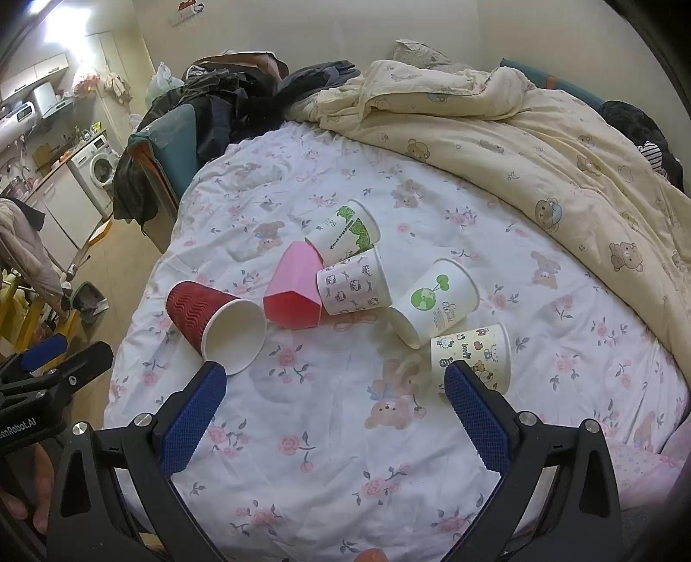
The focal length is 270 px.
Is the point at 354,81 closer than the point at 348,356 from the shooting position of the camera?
No

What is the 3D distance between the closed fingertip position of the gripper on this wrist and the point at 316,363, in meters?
0.158

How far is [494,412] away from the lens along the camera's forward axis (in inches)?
2.65

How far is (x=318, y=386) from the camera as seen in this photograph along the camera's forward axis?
0.261 metres

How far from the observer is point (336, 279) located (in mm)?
278

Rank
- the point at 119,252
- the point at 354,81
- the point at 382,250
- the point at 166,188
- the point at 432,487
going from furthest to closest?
the point at 119,252
the point at 354,81
the point at 166,188
the point at 382,250
the point at 432,487

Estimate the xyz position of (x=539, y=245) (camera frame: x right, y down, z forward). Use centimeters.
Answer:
(30.5, -6.2, 30.8)

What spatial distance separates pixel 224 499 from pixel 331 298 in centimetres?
23.9

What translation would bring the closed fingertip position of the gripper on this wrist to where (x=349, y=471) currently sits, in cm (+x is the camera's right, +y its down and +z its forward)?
(1.1, 12.7, 6.7)

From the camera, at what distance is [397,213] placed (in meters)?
0.414

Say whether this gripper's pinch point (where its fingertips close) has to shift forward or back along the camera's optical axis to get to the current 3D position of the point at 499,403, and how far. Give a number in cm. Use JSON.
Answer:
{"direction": "back", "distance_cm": 5.8}

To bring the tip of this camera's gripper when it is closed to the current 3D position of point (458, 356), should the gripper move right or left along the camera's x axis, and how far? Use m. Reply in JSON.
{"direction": "right", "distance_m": 0.104}

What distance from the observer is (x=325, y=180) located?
1.650ft

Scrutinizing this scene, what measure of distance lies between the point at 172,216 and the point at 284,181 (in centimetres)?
33.4

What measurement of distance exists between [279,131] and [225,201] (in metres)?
0.408

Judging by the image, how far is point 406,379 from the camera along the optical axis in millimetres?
252

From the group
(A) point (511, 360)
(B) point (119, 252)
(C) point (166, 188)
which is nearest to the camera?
(A) point (511, 360)

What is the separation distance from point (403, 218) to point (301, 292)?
0.230 metres

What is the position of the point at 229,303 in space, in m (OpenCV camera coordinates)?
(-0.101, 0.016, 0.242)

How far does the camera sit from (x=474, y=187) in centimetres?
41.0

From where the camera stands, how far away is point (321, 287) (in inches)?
11.07

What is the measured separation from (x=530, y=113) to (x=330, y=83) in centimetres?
70.7

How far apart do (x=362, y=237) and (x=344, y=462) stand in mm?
258

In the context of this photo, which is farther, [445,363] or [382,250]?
[382,250]

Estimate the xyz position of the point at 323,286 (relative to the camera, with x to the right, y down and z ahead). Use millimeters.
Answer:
(-12, -1, 281)

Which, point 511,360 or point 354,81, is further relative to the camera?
point 354,81

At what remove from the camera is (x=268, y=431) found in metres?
0.233
